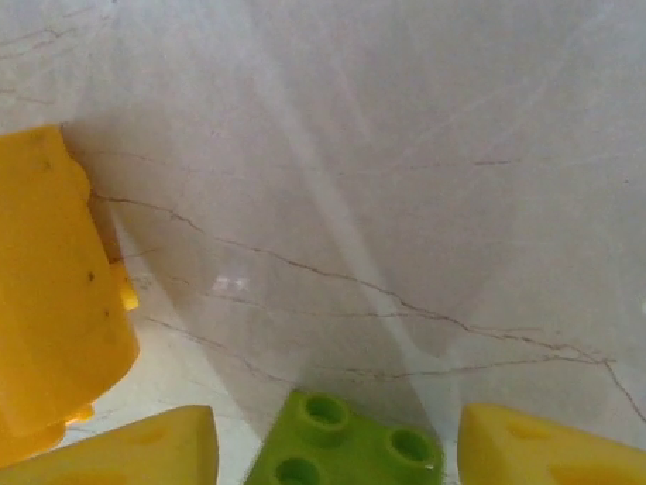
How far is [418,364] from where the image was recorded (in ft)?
0.33

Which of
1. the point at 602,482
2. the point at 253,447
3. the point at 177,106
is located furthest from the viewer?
the point at 253,447

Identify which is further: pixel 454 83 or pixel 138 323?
pixel 138 323

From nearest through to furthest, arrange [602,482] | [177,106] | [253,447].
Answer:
[602,482], [177,106], [253,447]

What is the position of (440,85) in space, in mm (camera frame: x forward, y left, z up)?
(81, -17, 23)

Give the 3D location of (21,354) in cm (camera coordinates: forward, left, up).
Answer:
(8.3, 4.5, -1.7)

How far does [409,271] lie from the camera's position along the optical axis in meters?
0.09

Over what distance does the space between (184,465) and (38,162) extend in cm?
5.1

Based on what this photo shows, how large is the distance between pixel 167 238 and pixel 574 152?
7.1cm

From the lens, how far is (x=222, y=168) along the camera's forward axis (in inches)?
3.73

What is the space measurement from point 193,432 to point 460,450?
44mm

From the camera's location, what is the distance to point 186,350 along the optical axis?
0.365ft

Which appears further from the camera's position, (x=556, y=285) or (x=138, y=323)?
(x=138, y=323)

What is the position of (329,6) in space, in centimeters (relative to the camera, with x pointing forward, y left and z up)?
(8.1, -0.1, 3.5)

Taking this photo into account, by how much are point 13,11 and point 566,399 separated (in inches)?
4.56

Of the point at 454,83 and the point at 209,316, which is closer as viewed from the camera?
the point at 454,83

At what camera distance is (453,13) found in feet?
0.25

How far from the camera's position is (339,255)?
3.75 inches

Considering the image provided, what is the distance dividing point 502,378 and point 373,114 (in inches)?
1.98

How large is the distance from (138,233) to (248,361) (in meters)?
0.03

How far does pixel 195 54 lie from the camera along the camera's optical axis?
0.291 feet

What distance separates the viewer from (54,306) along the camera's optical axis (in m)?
0.09

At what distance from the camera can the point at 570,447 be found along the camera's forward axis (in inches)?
2.88
